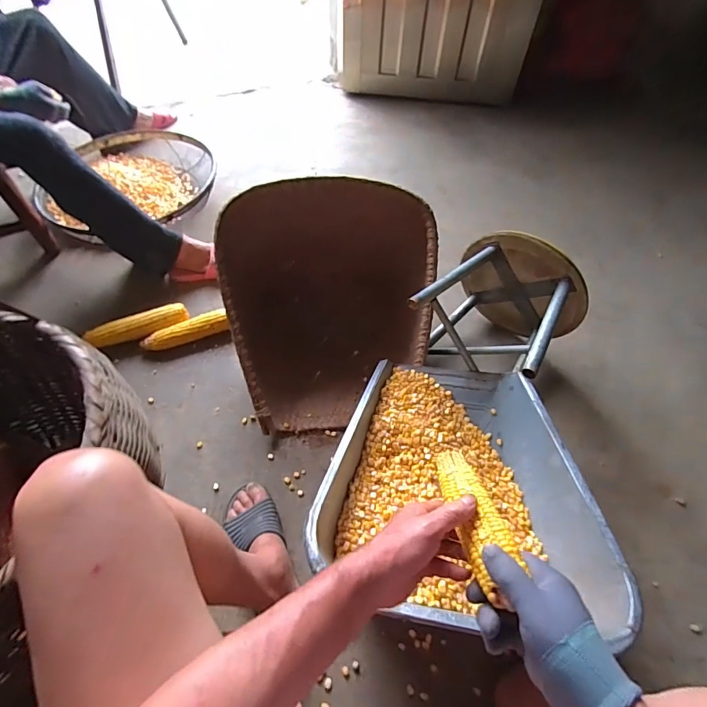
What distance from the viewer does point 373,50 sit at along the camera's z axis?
1.62 m

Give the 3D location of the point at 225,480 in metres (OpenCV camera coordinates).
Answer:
(-0.265, 0.264, 0.852)

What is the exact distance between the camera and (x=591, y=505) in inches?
24.20

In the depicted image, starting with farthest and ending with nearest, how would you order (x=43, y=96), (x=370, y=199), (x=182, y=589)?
1. (x=43, y=96)
2. (x=370, y=199)
3. (x=182, y=589)

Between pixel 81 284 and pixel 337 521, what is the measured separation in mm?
972

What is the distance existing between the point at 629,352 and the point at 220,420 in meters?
1.03

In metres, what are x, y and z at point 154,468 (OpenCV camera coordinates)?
(-0.289, 0.168, 0.598)

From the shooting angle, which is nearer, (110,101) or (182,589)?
(182,589)

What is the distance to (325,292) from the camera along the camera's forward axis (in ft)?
3.27

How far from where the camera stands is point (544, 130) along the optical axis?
58.69 inches

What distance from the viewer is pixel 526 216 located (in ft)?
4.42

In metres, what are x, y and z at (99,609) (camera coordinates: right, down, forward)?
(-0.208, 0.209, 0.335)

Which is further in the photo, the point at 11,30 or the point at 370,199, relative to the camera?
the point at 11,30

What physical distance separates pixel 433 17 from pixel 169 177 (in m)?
1.12

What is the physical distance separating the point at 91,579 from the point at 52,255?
1159 millimetres

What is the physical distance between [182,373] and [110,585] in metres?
0.70

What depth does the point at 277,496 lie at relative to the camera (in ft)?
2.71

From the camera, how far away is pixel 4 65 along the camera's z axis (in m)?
1.06

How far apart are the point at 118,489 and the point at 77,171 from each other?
0.87 metres

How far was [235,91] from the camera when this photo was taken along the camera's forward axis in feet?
5.62

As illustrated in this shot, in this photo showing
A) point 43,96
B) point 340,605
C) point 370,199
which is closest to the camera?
point 340,605

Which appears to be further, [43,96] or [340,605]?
[43,96]

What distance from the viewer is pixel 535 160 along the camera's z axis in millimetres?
1434
